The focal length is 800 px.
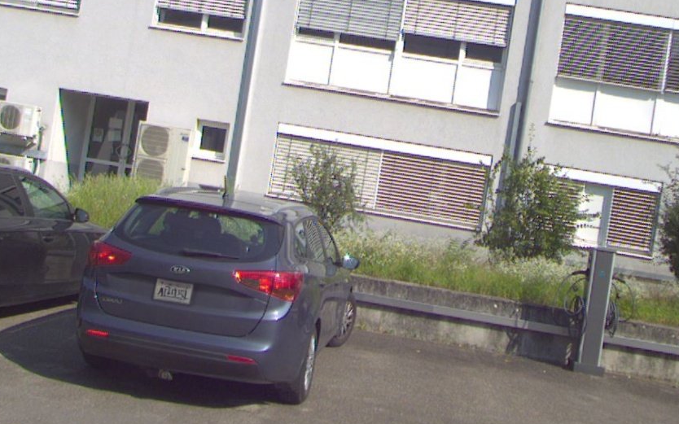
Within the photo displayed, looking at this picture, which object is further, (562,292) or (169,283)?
(562,292)

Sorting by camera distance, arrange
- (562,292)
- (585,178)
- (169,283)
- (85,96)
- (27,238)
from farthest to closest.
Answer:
(85,96), (585,178), (562,292), (27,238), (169,283)

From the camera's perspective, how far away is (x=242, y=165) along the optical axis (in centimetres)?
1604

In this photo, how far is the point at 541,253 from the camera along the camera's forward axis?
13.2m

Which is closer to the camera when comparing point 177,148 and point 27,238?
point 27,238

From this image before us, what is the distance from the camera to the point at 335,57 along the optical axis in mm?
16078

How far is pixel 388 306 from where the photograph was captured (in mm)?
10329

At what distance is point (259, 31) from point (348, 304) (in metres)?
8.64

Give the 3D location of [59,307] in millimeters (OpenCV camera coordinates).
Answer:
(-3007, 976, 8664)

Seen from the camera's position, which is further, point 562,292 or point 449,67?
point 449,67

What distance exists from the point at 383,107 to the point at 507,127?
8.01 ft

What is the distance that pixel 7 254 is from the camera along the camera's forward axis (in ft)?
23.4

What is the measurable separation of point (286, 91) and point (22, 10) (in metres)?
5.67

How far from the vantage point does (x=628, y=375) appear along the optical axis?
10.1 metres

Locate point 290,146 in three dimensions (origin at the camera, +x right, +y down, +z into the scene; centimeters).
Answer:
(-99, -127, 1608)

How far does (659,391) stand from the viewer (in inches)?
364

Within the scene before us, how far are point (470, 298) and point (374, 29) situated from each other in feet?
24.1

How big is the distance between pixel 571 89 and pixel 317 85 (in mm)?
5013

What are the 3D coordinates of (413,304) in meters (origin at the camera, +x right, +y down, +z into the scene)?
(0.95, 1.14, 10.28)

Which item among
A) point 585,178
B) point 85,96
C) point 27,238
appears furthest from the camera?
point 85,96

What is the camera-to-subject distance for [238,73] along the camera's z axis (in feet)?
52.7

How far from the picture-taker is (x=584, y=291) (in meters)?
10.6

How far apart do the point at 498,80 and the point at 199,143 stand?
241 inches
